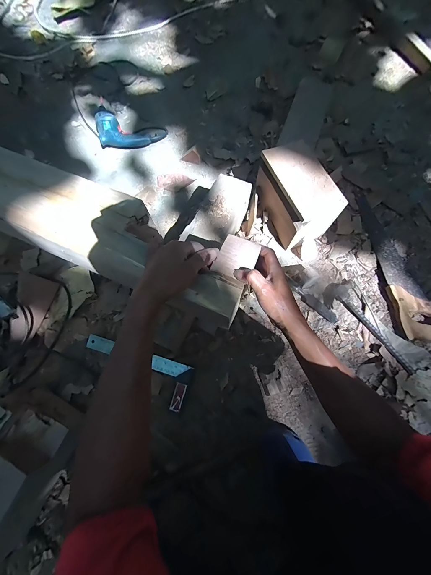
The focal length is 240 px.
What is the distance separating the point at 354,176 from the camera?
0.806 metres

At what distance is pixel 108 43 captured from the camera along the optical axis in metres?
1.033

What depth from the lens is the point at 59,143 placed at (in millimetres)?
881

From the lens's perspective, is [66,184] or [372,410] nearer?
[372,410]

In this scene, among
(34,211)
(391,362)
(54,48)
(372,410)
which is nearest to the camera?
(372,410)

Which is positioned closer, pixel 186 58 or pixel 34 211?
pixel 34 211

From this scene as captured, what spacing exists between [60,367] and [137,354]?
1.612ft

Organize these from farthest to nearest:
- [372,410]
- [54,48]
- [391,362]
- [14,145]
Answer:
1. [54,48]
2. [14,145]
3. [391,362]
4. [372,410]

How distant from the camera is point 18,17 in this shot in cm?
111.8

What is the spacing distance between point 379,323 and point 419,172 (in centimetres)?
59.0

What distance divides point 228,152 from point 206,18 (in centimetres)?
78.3

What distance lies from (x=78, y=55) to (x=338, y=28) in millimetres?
1134

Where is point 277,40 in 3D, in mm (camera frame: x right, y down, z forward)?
(279, -1106, 1054)

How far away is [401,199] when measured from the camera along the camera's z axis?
77.1 centimetres

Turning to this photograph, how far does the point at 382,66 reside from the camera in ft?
3.282

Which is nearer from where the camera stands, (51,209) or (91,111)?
(51,209)

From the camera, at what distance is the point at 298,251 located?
739 millimetres

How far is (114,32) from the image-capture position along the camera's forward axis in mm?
1049

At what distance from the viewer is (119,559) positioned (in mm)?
184

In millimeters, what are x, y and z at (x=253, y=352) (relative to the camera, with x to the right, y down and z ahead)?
(100, 174, 629)

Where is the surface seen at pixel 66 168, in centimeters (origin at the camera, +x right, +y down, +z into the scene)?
(-53.8, -43.1, 85.1)

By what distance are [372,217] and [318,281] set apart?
0.292 metres

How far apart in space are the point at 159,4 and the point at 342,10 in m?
0.860
